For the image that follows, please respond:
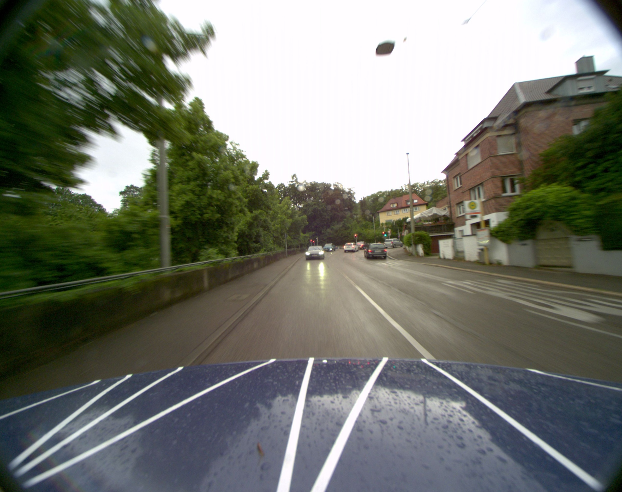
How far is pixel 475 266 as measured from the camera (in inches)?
453

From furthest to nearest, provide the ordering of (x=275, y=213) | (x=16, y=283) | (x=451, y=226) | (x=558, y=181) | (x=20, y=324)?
(x=275, y=213), (x=451, y=226), (x=558, y=181), (x=16, y=283), (x=20, y=324)

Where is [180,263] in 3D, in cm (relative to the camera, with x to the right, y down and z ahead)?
(-617, 72, 1025)

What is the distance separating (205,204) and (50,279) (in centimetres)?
559

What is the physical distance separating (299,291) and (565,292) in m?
7.81

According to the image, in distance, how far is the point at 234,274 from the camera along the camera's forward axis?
9821mm

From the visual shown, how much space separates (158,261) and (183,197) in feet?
11.0

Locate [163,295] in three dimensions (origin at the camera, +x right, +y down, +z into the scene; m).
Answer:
(-3.49, 1.10, 5.12)

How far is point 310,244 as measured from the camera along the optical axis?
73.5 metres

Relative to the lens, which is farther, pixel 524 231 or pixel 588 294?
pixel 524 231

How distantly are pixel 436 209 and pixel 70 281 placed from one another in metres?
27.7

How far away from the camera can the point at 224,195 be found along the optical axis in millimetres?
9788

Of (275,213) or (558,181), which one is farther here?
(275,213)

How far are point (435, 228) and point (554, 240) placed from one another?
15.9m

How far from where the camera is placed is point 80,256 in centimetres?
499

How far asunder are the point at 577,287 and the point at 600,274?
1486 mm

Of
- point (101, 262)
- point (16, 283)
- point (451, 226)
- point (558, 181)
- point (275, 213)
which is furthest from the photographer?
point (275, 213)

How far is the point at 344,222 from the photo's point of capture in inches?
2921

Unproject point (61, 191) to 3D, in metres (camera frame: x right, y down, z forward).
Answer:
(-5.30, -1.20, 4.61)

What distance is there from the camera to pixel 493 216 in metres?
15.0

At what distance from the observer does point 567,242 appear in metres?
7.85

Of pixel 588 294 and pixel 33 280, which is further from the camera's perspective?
pixel 588 294

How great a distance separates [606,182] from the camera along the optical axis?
31.4 ft
